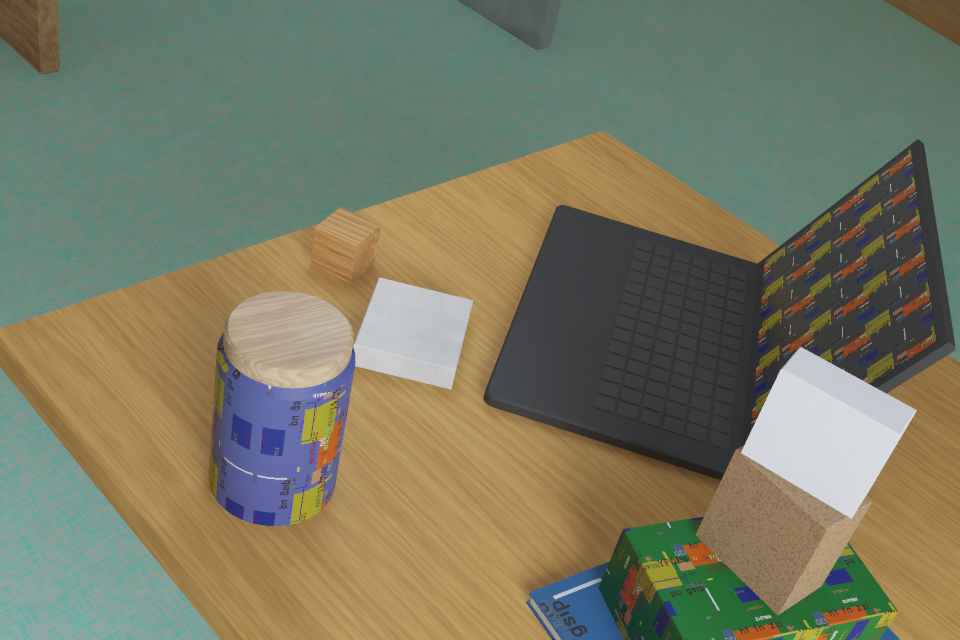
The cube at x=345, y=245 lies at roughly 0.960 meters from the camera.
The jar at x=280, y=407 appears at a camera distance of 0.683 meters.
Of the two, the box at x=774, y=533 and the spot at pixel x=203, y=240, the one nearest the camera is the box at x=774, y=533.
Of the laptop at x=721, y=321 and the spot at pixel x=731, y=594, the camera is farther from the laptop at x=721, y=321.
